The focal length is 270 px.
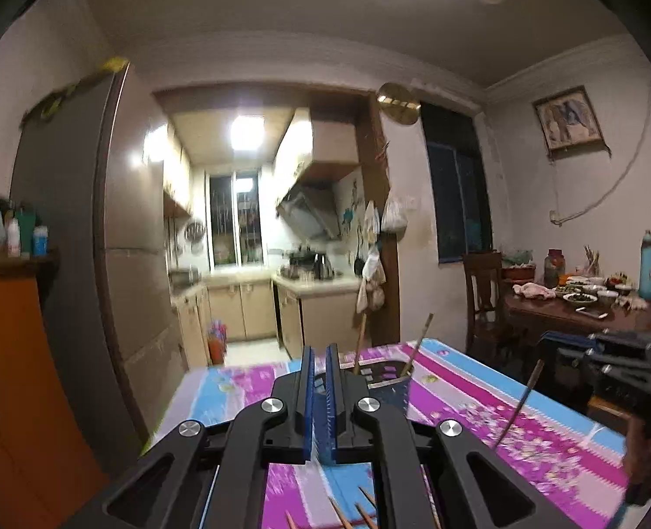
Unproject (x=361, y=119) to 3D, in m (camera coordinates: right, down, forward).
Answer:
(0.263, -1.056, 1.736)

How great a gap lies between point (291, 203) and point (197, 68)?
1753mm

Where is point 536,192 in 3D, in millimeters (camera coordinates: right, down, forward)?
(1806, -655, 1718)

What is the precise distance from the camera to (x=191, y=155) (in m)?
2.79

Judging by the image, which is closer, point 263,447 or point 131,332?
point 263,447

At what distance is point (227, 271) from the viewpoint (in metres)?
3.38

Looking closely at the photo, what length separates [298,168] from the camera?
6.943 ft

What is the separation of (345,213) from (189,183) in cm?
207.1

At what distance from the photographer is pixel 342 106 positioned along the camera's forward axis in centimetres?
171.5

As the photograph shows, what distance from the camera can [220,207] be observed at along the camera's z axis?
11.312 feet

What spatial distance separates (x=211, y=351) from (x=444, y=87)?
10.834ft

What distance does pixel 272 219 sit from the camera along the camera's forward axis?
3631mm

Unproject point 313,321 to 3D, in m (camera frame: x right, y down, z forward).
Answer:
(-0.079, 0.384, 1.783)

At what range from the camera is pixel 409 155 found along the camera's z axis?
1.68m

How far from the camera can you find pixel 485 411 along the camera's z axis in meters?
0.39

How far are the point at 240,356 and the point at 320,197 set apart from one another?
1.81 metres

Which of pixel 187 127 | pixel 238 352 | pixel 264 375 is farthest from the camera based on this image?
pixel 238 352

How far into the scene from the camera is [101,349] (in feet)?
1.92

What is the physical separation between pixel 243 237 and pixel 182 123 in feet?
6.09

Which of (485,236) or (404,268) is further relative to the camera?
(485,236)

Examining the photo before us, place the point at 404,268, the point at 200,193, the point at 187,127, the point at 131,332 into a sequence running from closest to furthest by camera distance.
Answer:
the point at 131,332 < the point at 404,268 < the point at 187,127 < the point at 200,193

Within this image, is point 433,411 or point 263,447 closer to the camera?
point 263,447

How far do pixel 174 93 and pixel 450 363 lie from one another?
1.91m
